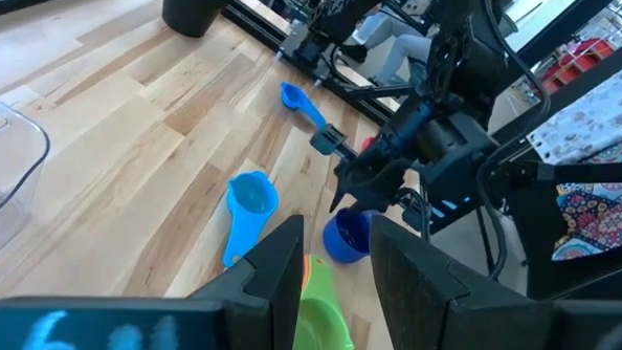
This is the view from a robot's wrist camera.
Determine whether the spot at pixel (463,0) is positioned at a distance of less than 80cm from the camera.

yes

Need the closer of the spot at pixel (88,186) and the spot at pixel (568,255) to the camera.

the spot at pixel (88,186)

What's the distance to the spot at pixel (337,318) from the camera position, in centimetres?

36.9cm

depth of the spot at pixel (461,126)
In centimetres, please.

33.3cm

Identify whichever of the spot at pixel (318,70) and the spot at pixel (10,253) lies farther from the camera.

the spot at pixel (318,70)

